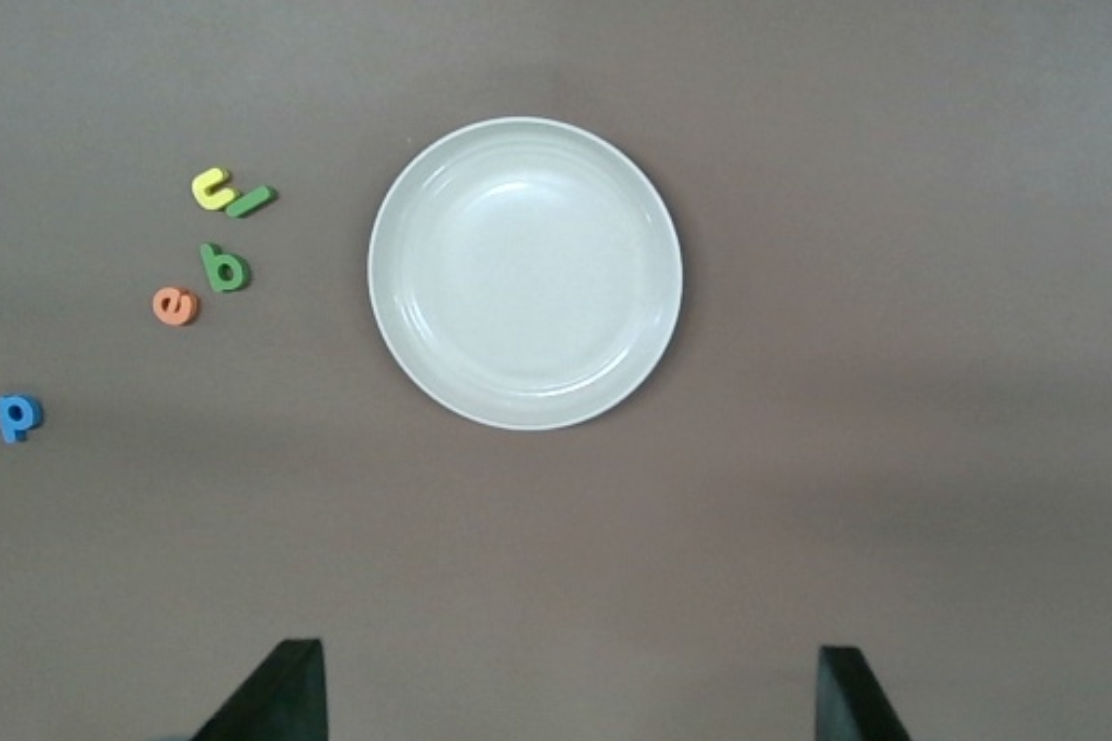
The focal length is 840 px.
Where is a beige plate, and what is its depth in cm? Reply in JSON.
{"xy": [525, 273], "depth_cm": 55.0}
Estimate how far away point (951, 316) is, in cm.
55.1
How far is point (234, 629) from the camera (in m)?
0.61
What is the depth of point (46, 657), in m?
0.62
